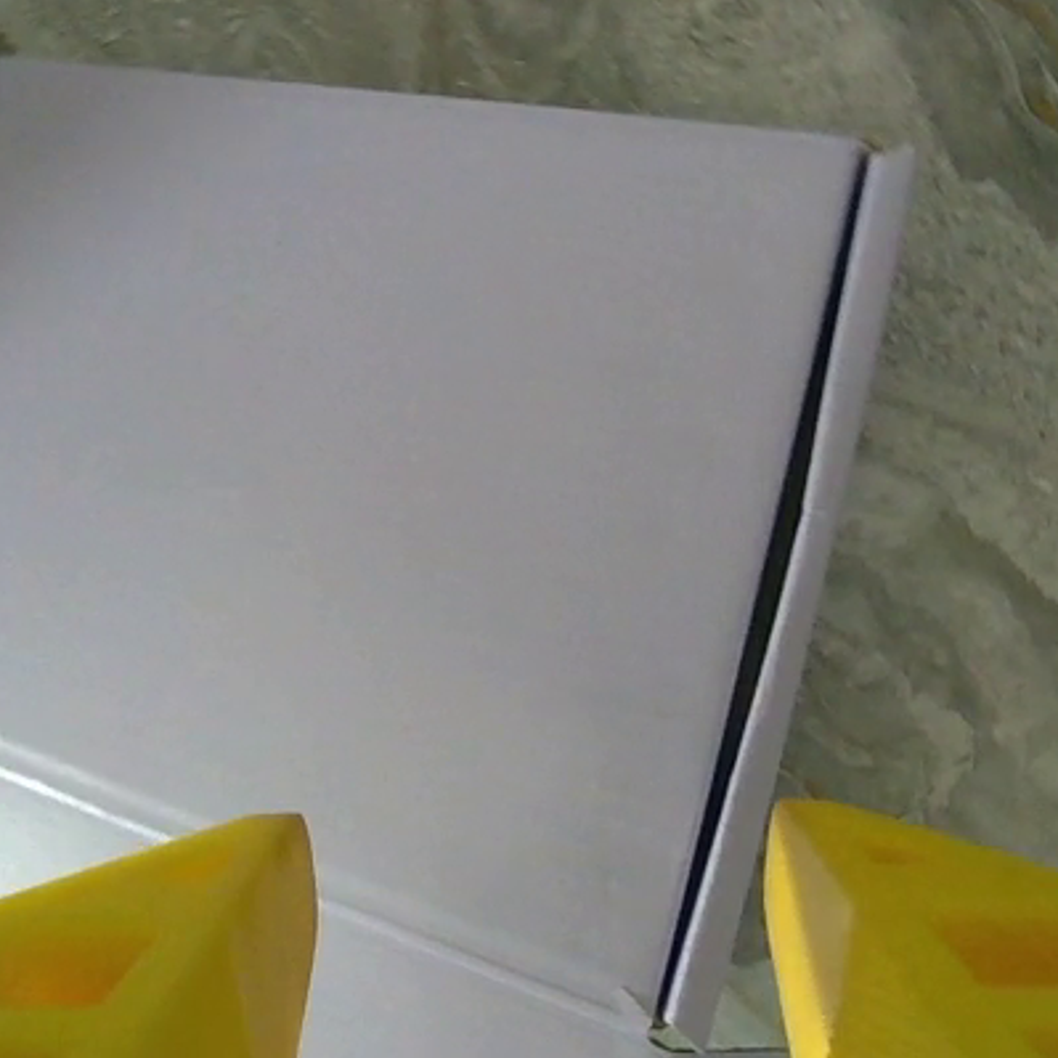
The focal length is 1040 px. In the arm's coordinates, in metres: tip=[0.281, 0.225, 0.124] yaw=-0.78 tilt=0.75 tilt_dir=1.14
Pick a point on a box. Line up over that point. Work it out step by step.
Box: at (346, 457)
Where the gripper would land: (676, 803)
Gap right in the picture ≈ -0.053 m
Gap up in the picture ≈ 0.058 m
Picture right, in the arm's axes = (cos(yaw), sin(yaw)) = (cos(-0.78), sin(-0.78)) = (0.711, -0.703)
Picture up, in the arm's axes = (-sin(yaw), cos(yaw)) = (0.703, 0.711)
Move = gap right * picture right + gap up * picture up = -0.053 * (0.711, -0.703) + 0.058 * (0.703, 0.711) = (0.003, 0.078) m
Goal = tip + move = (0.281, 0.225) + (0.003, 0.078) = (0.284, 0.303) m
Length of the move = sqrt(0.003^2 + 0.078^2) = 0.078 m
Lined up before the move (within 0.02 m)? 0.078 >= 0.02, so no
